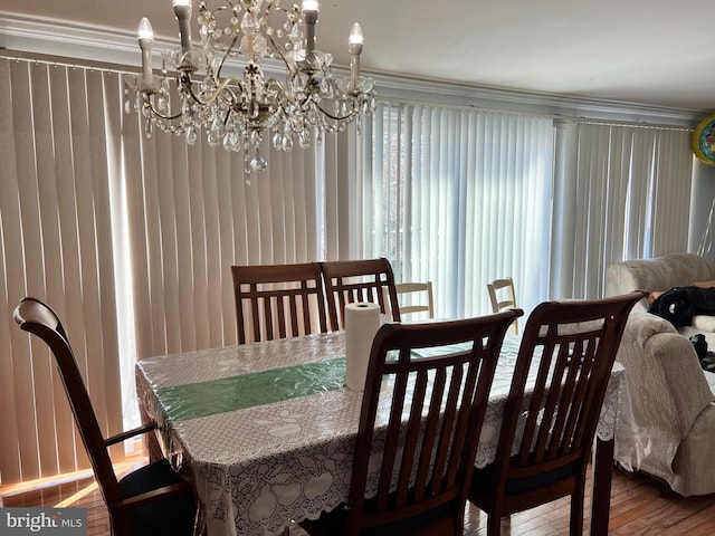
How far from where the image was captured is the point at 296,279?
2531mm

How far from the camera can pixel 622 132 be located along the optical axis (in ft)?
15.0

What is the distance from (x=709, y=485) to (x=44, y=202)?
337 centimetres

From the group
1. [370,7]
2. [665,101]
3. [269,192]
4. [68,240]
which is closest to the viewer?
[370,7]

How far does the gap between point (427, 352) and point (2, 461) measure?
7.02 ft

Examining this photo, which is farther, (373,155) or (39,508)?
(373,155)

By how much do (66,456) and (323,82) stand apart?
2.30 meters

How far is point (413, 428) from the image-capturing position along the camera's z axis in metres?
1.39

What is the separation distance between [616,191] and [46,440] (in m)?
4.63

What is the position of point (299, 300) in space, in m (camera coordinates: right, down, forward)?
(-0.36, 0.20, 3.21)

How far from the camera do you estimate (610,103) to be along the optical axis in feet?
14.6

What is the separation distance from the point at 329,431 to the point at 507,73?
280 cm

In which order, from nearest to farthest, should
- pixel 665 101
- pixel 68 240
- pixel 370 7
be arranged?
pixel 370 7 < pixel 68 240 < pixel 665 101

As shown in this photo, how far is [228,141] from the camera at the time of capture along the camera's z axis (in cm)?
190

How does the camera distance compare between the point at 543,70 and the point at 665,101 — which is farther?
the point at 665,101

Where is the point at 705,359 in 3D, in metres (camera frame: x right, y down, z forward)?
(2.27, 0.59, 3.37)

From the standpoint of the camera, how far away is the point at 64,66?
2441mm

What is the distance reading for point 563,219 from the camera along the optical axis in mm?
4359

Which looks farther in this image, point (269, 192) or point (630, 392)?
point (269, 192)

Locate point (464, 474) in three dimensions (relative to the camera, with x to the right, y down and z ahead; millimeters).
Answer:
(321, 619, 1553)

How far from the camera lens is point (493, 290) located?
3.03 meters

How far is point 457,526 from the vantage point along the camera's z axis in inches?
61.7

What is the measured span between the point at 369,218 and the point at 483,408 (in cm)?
214
